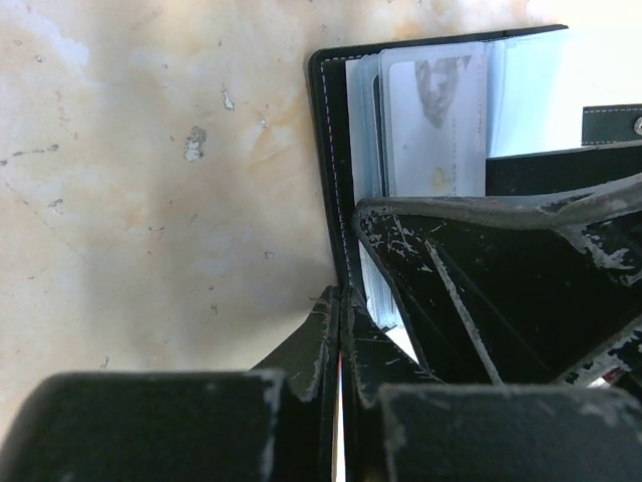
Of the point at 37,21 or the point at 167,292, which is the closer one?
the point at 37,21

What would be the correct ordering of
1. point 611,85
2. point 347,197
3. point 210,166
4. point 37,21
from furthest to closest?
point 611,85 > point 347,197 > point 210,166 > point 37,21

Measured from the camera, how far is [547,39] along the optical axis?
19.1 cm

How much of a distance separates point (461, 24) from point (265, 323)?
0.135 m

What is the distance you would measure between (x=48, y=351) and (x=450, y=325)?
101 mm

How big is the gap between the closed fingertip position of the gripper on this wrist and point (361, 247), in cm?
1.9

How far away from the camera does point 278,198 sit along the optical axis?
0.133 m

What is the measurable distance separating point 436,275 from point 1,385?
0.108m

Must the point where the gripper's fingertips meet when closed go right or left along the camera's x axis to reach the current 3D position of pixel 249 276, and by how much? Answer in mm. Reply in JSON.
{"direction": "left", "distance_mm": 28}

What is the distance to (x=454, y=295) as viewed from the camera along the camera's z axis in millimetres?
113

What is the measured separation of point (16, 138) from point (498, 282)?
111mm

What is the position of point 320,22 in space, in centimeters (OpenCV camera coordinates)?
(0.0, -6.5, 12.9)

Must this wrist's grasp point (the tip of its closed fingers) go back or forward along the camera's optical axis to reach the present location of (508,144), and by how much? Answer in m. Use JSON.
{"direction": "forward", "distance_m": 0.033}

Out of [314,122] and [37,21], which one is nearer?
[37,21]

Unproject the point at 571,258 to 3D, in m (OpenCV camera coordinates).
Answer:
(0.050, 0.004, 0.084)

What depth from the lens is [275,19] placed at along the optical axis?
4.75 inches

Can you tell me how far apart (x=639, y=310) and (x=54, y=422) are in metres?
0.091

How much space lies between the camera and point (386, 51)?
0.136 m

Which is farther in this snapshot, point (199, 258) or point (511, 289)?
point (199, 258)

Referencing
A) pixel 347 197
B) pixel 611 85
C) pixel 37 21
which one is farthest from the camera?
pixel 611 85

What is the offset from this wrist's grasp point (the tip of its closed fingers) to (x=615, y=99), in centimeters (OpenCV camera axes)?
(17.7, -10.7, 11.0)

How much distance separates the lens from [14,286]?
3.86 inches

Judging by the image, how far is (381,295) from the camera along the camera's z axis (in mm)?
161

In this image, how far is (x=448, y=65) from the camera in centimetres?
14.8

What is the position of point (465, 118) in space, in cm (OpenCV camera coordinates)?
(5.4, -4.5, 15.8)

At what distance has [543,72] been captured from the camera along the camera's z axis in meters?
0.191

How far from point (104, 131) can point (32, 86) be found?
0.051 ft
